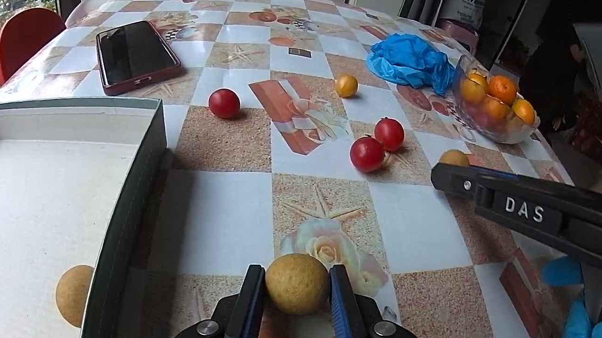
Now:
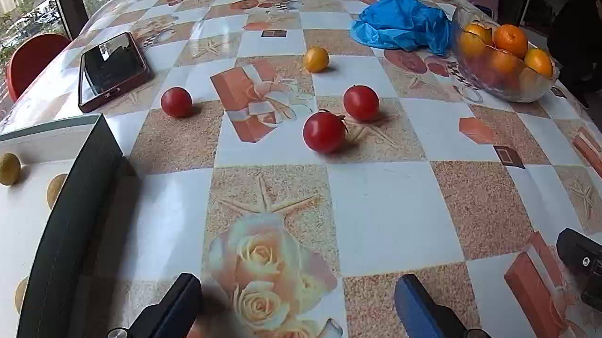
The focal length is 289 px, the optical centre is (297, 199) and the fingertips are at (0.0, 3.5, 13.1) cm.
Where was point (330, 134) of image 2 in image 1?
[374, 157]
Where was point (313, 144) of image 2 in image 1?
[360, 164]
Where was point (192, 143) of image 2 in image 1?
[244, 146]
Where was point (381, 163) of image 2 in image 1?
[408, 185]
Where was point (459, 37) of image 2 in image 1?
[463, 82]
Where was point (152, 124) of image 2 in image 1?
[195, 120]
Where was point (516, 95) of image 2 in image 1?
[503, 137]
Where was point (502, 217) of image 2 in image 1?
[494, 234]
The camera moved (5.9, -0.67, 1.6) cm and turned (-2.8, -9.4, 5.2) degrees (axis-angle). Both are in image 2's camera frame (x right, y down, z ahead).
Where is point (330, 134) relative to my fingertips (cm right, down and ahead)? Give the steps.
Match in image 1: (374, 157)
Lens distortion: small
Without the rotation = (374, 157) rotated by (2.8, 9.4, -5.2) degrees = (423, 130)
Parallax in x = 423 - 330 = 93 px
Pixels from centre = 423 - 297 = 126 px
Depth = (focal length * move right - pixels from centre * move ahead) / parallax = (289 * 5.9 - 126 * 1.6) / 93 = (1705.1 - 201.6) / 93 = 1503.5 / 93 = 16.2 cm
Right of the camera = (x - centre x) * depth / focal length = (330 - 297) * 16.2 / 289 = 1.8 cm
Down from the camera = (y - centre y) * depth / focal length = (134 - 199) * 16.2 / 289 = -3.6 cm
From the fingertips = (right, down, depth) - fingertips = (1.8, -3.6, 16.2) - (0.0, 3.5, 13.1) = (1.8, -7.1, 3.1) cm
Between the fingers? no
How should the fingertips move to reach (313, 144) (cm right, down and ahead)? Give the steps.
Match in image 1: (360, 164)
Lens distortion: small
Without the rotation = (360, 164) rotated by (2.8, 9.4, -5.2) degrees = (408, 139)
Parallax in x = 408 - 313 = 95 px
Pixels from centre = 408 - 297 = 111 px
Depth = (focal length * move right - pixels from centre * move ahead) / parallax = (289 * 5.9 - 111 * 1.6) / 95 = (1705.1 - 177.6) / 95 = 1527.5 / 95 = 16.1 cm
Right of the camera = (x - centre x) * depth / focal length = (313 - 297) * 16.1 / 289 = 0.9 cm
Down from the camera = (y - centre y) * depth / focal length = (144 - 199) * 16.1 / 289 = -3.1 cm
From the fingertips = (right, down, depth) - fingertips = (0.9, -3.1, 16.1) - (0.0, 3.5, 13.1) = (0.9, -6.6, 3.0) cm
Between the fingers? no
